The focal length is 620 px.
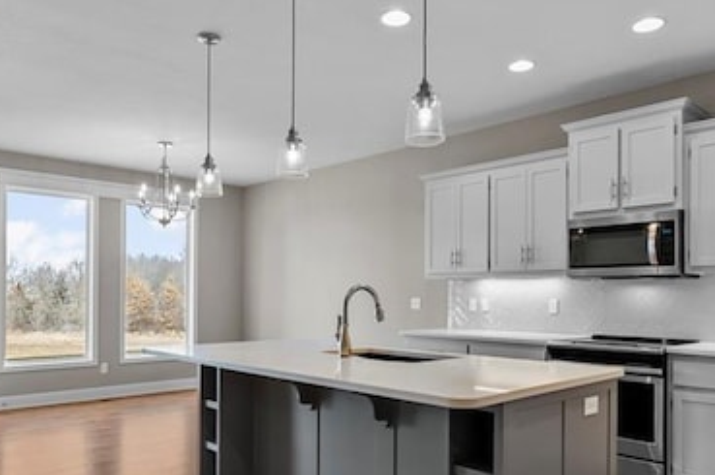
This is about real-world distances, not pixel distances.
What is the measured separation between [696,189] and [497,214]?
151cm

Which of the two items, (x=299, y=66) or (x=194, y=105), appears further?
(x=194, y=105)

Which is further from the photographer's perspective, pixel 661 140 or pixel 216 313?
pixel 216 313

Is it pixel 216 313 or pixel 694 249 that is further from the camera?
pixel 216 313

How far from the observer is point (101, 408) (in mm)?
6540

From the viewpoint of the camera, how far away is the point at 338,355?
3.28 m

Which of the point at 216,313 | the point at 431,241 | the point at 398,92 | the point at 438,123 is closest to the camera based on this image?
the point at 438,123

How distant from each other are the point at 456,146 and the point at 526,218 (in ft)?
4.38

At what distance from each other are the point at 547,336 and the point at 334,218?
3091 mm

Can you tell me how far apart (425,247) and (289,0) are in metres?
2.99

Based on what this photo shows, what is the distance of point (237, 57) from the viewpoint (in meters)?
4.06

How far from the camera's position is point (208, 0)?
3.32 meters

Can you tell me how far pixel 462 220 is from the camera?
5288 mm

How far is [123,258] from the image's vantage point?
746cm

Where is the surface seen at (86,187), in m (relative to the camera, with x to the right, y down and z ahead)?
(-3.08, -0.55, 7.23)

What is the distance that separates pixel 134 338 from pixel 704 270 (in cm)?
618

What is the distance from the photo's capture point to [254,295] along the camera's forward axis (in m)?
8.27

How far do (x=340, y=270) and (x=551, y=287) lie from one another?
2.69m

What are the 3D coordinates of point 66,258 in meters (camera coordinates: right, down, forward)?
(-3.27, 0.26, 7.09)

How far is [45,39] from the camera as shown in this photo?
3.84 meters

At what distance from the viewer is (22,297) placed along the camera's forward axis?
265 inches

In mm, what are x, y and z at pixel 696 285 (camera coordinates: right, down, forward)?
(2315, 337, 4149)

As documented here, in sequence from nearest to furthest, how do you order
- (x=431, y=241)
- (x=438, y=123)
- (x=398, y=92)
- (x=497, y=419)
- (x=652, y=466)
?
(x=497, y=419), (x=438, y=123), (x=652, y=466), (x=398, y=92), (x=431, y=241)
